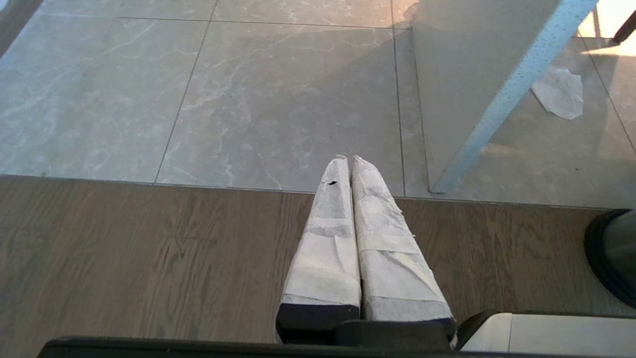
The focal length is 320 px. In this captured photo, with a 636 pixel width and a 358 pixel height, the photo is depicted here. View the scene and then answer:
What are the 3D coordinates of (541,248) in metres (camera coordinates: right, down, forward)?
(0.519, 0.146, 0.735)

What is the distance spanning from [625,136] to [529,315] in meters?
0.785

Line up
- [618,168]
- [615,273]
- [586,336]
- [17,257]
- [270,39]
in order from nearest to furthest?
[586,336] < [615,273] < [17,257] < [618,168] < [270,39]

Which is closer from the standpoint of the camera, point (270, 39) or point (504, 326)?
point (504, 326)

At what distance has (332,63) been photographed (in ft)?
3.303

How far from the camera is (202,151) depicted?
33.55 inches

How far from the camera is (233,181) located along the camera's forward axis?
0.811 metres

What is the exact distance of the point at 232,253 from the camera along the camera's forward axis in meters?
0.724

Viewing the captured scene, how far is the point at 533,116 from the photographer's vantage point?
90.7 centimetres

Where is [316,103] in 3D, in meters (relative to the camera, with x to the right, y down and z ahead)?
(-0.001, -0.235, 0.931)

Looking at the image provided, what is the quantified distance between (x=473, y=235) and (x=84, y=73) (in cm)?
119.6

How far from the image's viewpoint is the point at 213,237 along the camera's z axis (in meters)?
0.740

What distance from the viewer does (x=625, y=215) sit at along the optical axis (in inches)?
27.58

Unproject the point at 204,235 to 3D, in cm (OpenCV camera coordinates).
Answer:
(-25.7, 11.7, 74.2)

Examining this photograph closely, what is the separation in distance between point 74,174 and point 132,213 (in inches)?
8.19

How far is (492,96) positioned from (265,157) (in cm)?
53.9

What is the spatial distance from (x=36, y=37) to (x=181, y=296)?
40.71 inches

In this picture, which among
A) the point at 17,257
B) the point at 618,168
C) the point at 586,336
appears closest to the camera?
the point at 586,336

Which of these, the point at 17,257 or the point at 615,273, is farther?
the point at 17,257

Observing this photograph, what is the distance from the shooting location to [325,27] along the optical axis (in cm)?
108.9

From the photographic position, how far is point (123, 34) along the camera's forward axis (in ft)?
3.504

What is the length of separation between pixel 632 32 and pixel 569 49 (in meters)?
0.248

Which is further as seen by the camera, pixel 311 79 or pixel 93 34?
pixel 93 34
